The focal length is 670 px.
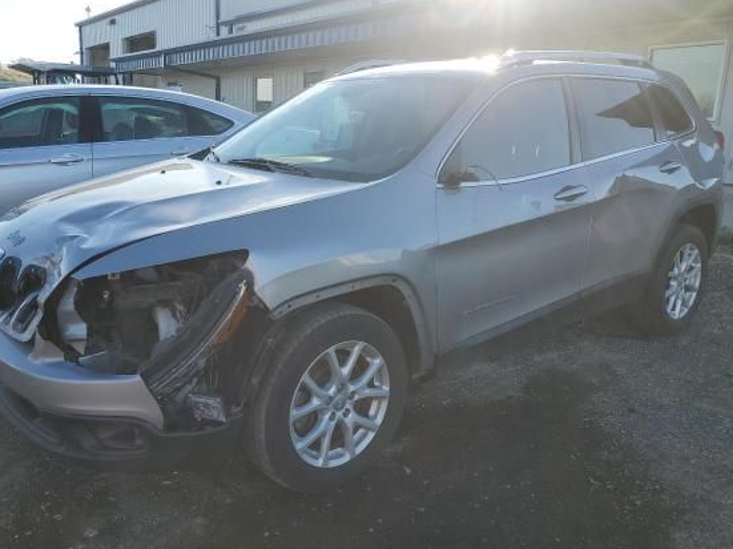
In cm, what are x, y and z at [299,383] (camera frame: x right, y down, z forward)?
(-26, 42, 256)

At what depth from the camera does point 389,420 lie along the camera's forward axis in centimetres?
292

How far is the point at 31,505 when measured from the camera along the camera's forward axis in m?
2.66

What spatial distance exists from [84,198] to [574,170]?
98.8 inches

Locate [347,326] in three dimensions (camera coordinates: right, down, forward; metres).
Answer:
(-0.07, 0.21, 2.64)

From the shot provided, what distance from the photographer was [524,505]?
108 inches

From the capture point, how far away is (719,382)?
13.5 ft

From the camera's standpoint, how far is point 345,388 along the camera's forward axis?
2.73m

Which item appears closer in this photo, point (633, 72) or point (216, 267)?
point (216, 267)

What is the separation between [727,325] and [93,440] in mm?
4659

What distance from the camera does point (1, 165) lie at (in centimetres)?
530

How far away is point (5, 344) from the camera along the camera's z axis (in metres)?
2.51

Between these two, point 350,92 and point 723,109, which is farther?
point 723,109

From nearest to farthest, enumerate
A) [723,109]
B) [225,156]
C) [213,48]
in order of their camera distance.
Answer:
[225,156]
[723,109]
[213,48]

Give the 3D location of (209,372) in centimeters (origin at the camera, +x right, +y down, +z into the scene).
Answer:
(-56, 35, 238)

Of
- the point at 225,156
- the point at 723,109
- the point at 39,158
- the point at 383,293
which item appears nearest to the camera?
the point at 383,293

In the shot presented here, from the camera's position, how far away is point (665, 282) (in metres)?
4.53

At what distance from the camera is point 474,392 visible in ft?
12.6

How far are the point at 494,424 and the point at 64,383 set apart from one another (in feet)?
6.93

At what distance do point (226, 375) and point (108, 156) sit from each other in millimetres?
4036

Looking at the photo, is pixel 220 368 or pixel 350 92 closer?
pixel 220 368

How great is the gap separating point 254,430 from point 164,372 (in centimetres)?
42

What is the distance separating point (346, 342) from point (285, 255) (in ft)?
1.47
